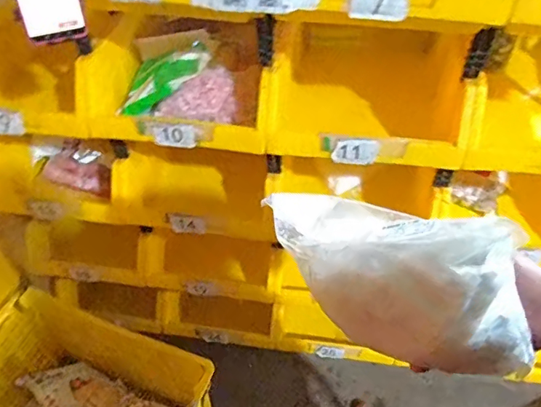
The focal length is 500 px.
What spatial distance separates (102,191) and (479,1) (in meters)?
0.960

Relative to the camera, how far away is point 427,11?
68.1 centimetres

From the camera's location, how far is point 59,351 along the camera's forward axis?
1.449 m

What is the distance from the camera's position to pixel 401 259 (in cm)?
37.0

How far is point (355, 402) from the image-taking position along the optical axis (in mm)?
1402

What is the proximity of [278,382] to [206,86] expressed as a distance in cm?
88.7

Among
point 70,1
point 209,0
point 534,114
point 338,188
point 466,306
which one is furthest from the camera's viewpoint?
point 338,188

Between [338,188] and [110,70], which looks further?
[338,188]

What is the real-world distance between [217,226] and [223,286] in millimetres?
214

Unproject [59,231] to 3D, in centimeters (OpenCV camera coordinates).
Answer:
(-55.9, 7.4, 130.1)

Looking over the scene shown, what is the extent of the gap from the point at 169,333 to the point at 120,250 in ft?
0.990

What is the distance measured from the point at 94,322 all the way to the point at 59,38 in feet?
2.526

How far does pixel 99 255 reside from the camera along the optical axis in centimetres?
135.1

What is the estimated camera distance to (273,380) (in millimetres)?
1429

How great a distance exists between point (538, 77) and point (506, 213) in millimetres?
334

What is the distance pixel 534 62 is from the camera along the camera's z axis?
3.585 feet

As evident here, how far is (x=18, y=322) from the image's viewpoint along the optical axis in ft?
4.209

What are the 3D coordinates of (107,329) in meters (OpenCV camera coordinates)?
(-0.410, 0.316, 1.224)

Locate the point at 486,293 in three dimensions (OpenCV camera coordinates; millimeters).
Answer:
(160, 67, 369)

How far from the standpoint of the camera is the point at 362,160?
2.941 ft

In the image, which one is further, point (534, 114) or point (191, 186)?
point (191, 186)

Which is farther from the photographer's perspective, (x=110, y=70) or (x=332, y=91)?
(x=332, y=91)

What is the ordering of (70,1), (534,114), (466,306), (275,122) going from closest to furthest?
(466,306)
(70,1)
(275,122)
(534,114)
